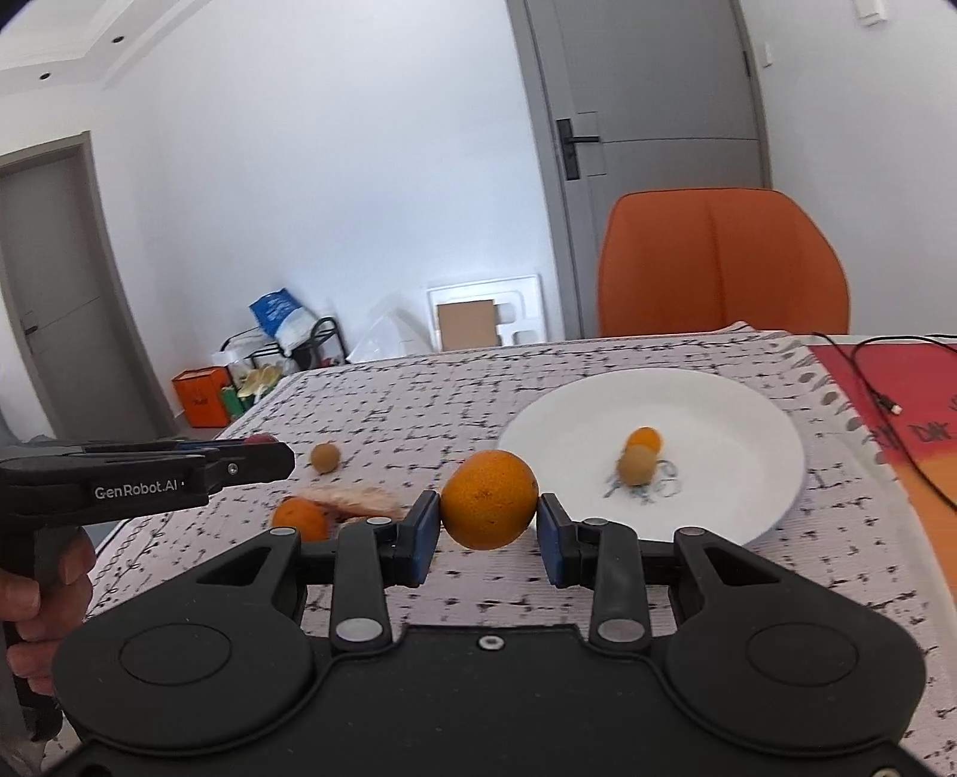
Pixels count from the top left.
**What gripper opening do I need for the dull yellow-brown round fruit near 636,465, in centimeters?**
2.6 centimeters

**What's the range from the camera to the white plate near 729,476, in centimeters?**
26.4 centimeters

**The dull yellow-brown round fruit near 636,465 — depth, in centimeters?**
27.6 centimeters

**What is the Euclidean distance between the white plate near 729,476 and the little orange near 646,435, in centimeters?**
6.6 centimeters

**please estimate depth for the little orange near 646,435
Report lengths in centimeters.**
29.5 centimeters

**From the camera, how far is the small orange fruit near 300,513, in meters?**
0.277 meters

